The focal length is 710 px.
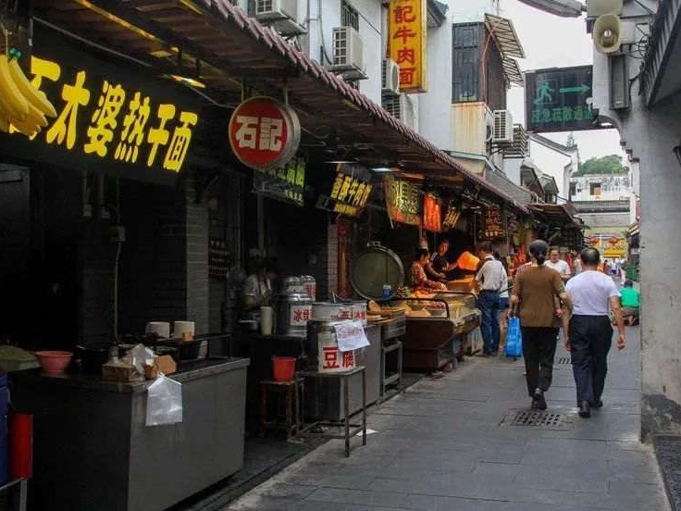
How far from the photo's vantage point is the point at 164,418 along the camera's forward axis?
14.9ft

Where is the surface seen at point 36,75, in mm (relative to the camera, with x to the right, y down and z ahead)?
(-1733, -1026, 4034)

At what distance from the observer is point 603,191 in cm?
6988

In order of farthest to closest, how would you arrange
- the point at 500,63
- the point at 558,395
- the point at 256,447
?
the point at 500,63
the point at 558,395
the point at 256,447

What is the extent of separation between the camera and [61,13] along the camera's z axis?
4296 mm

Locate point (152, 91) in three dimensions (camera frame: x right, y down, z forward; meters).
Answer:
(-1.34, -1.17, 5.06)

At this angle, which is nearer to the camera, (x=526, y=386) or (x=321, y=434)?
(x=321, y=434)

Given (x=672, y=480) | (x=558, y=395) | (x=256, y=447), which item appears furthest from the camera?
(x=558, y=395)

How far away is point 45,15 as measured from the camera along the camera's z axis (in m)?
4.28

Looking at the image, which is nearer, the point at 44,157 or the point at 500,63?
the point at 44,157

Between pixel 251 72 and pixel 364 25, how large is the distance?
8.90 meters

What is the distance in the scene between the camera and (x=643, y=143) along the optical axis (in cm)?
698

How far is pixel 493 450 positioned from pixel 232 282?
3.52 metres

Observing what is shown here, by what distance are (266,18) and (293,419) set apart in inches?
201

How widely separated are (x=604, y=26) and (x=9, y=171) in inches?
224

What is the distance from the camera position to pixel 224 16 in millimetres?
4044

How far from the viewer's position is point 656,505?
17.2 ft

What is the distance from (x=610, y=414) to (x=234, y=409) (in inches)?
189

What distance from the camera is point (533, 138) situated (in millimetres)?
41822

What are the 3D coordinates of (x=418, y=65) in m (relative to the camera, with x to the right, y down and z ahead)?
(1.63, -3.96, 14.88)

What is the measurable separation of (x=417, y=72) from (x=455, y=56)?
346 inches

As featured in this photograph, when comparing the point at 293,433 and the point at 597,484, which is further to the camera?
the point at 293,433

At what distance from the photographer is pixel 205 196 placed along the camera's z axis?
7.30 metres
